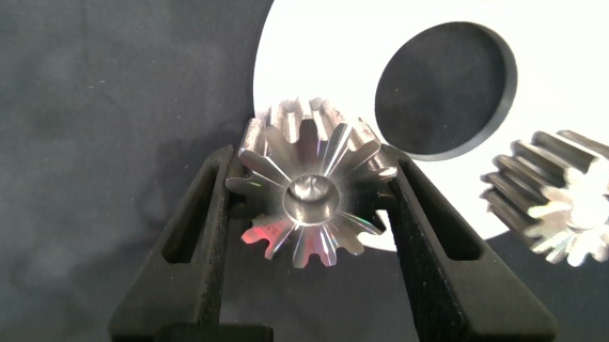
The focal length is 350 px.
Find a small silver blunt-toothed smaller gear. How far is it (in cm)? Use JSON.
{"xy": [547, 197], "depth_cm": 11.5}
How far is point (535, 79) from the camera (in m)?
0.12
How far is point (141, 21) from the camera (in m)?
0.12
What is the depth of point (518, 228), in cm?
12.6
